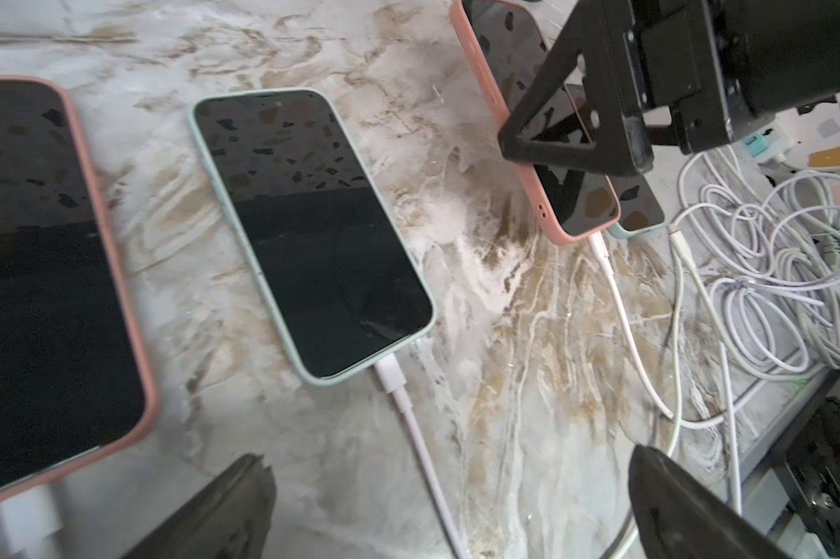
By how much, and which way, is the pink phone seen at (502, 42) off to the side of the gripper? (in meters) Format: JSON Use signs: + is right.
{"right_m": 0.031}
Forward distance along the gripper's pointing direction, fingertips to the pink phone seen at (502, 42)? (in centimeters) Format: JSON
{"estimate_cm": 19.0}
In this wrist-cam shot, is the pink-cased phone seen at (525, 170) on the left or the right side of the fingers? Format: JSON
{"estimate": "right"}
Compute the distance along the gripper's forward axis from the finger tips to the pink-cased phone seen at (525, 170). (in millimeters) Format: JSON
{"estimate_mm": 139}
